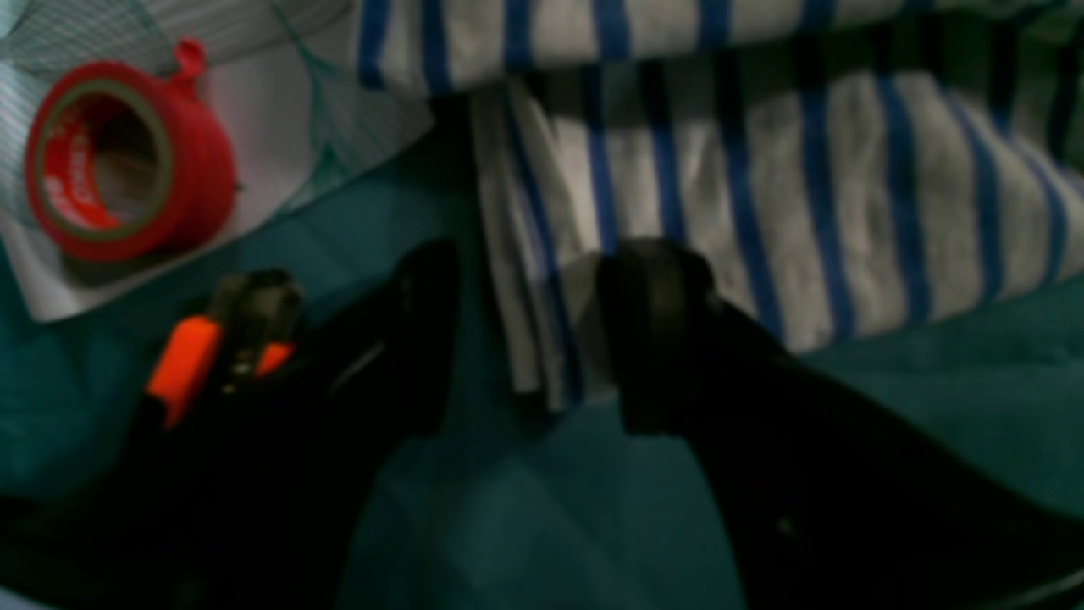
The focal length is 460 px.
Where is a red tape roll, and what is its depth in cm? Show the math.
Position in the image: (111, 111)
Edge pixels: (27, 185), (224, 135)
Size in the image = √((224 − 27)² + (185 − 135)²) = 203 px
True size ≈ 4.8 cm
Distance from the camera = focal length × true size / size in the image = 460 × 4.8 / 203 = 10.9 cm
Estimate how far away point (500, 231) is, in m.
0.118
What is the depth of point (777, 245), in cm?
11.8
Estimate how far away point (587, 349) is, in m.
0.117
